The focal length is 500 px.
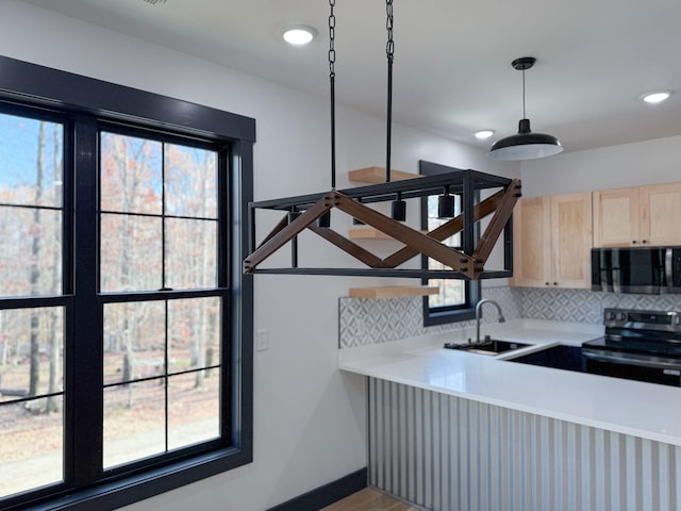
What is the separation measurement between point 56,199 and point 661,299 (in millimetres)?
4281

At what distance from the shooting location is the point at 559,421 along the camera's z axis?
8.13ft

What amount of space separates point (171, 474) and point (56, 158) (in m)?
1.50

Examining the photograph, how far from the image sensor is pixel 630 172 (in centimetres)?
412

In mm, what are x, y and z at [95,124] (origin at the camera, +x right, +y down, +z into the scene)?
(-1064, -570, 2160)

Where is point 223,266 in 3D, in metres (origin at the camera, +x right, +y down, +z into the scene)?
(-0.62, 0.06, 2.64)

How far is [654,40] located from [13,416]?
319cm

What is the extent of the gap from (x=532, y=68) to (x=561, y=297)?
261 cm

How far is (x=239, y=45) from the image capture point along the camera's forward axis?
2299 millimetres

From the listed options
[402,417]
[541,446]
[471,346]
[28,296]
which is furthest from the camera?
[471,346]

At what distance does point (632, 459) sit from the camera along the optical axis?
225cm

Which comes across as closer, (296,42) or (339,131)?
(296,42)

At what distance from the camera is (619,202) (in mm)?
3828

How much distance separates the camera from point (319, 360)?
2996 mm

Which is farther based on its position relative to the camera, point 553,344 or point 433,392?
point 553,344

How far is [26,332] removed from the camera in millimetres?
2025

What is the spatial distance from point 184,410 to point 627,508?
213 centimetres

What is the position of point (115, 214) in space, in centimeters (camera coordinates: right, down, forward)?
(-102, -19, 226)

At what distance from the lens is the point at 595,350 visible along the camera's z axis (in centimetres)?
366

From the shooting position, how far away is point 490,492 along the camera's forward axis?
2721 mm

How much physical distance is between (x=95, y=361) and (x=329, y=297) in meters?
1.36

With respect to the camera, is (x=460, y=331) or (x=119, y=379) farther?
(x=460, y=331)

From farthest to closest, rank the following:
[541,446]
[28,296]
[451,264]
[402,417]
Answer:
[402,417] > [541,446] > [28,296] > [451,264]
